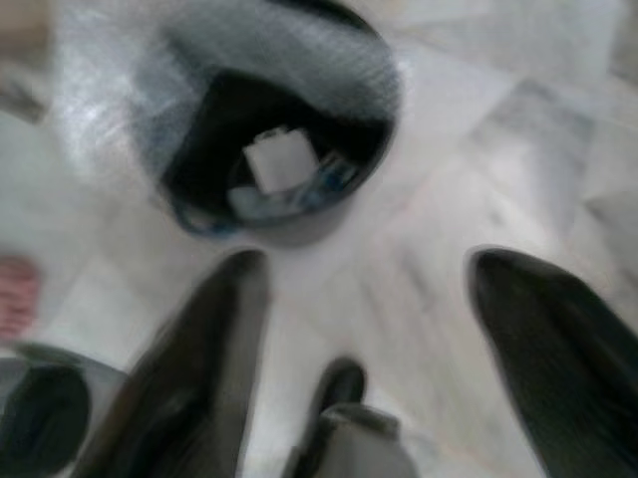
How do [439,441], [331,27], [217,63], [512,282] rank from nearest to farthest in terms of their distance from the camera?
1. [512,282]
2. [331,27]
3. [217,63]
4. [439,441]

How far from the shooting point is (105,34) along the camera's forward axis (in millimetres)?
396

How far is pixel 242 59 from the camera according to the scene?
0.446 meters

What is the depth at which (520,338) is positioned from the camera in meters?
0.080

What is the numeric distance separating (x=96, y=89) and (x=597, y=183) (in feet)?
2.425

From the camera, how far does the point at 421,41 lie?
75.8 centimetres

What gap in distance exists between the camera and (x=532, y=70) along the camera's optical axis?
73.1 cm

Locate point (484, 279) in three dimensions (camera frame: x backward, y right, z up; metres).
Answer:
(-0.095, 0.039, -0.009)

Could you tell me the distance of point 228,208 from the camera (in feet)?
2.198

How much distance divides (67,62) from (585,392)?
0.470 metres

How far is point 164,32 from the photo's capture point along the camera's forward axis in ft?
1.364

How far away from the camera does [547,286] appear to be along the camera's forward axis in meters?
0.072

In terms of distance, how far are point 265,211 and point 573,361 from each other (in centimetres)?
62.0

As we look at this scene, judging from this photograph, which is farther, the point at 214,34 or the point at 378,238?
the point at 378,238

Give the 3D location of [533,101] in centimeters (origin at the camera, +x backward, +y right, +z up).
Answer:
(-71.3, 37.9, 24.5)

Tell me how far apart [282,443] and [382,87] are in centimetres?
52.2

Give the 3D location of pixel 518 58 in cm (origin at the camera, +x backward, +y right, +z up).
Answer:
(-73.9, 36.6, 33.3)

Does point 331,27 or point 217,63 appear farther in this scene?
point 217,63

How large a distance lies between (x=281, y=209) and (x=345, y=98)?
27.1 centimetres

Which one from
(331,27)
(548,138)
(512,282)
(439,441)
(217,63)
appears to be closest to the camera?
(512,282)

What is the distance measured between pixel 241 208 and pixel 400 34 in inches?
17.81

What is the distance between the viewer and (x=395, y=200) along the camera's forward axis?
2.250 feet
